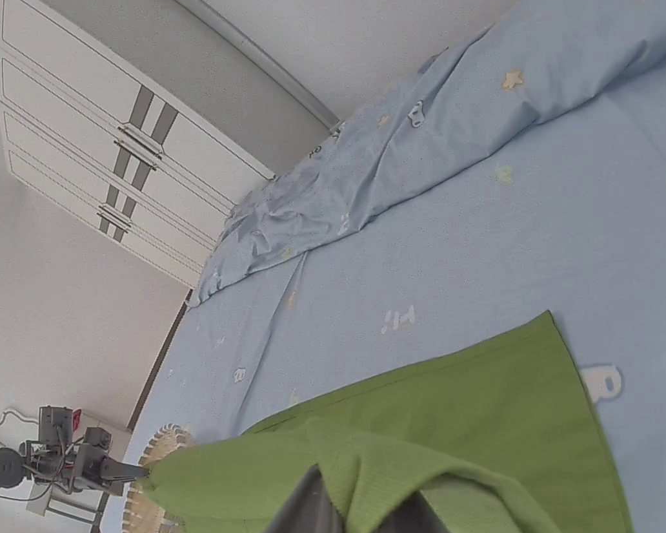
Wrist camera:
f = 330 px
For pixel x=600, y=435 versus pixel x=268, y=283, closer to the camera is pixel x=600, y=435.
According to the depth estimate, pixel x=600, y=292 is 23.2 cm from the camera.
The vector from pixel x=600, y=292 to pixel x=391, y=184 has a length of 37.8 cm.
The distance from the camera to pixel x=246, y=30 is 135.8 cm.
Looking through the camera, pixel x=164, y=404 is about 93.8 cm away.
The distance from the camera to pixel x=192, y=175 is 148.4 cm.
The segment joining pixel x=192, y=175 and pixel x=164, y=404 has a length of 102.2 cm.
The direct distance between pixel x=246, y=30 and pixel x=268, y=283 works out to 128.8 cm.
